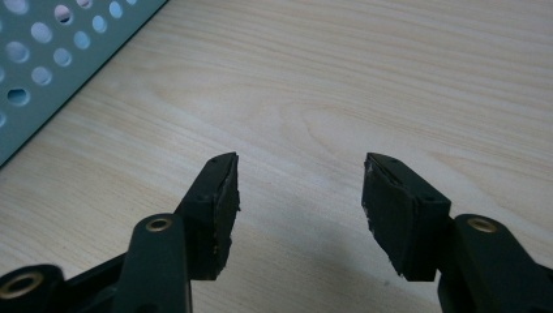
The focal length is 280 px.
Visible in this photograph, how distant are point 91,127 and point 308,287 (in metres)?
0.14

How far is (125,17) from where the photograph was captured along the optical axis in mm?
180

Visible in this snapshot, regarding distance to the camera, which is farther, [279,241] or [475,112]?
[475,112]

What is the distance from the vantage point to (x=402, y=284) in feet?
0.38

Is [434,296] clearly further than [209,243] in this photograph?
Yes

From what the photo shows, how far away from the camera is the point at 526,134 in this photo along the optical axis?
0.15 m

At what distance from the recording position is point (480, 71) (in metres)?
0.17

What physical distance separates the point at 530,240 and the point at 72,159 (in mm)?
221

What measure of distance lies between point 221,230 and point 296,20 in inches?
6.80

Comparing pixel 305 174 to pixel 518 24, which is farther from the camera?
pixel 518 24

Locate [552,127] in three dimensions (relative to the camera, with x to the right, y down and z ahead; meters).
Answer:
(0.148, -0.016, 0.151)

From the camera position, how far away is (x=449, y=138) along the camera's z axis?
0.488ft

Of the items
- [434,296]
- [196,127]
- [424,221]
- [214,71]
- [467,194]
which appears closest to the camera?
[424,221]

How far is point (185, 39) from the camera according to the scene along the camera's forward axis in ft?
0.63

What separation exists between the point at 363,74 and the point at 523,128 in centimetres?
9.0

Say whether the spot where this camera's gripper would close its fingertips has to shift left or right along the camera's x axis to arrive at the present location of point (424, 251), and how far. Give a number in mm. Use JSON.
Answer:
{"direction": "right", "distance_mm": 28}

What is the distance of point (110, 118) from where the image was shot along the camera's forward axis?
16.0 centimetres

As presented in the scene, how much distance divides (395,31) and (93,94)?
0.647ft

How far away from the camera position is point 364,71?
6.85 inches

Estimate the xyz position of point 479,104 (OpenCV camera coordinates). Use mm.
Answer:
(115, -29, 159)

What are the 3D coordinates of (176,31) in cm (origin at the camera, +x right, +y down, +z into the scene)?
(-6.9, -8.6, 19.5)

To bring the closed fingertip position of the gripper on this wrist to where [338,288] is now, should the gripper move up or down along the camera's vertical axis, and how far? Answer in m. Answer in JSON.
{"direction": "down", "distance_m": 0.048}

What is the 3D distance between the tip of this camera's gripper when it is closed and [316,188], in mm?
28

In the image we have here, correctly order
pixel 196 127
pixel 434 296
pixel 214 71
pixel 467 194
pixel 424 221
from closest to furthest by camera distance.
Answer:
pixel 424 221 → pixel 434 296 → pixel 467 194 → pixel 196 127 → pixel 214 71

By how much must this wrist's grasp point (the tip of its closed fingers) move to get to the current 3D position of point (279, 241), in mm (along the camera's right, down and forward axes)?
(-7, 31, 13)

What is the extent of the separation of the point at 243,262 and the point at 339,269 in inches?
1.61

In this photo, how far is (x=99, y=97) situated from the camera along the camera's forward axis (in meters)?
0.17
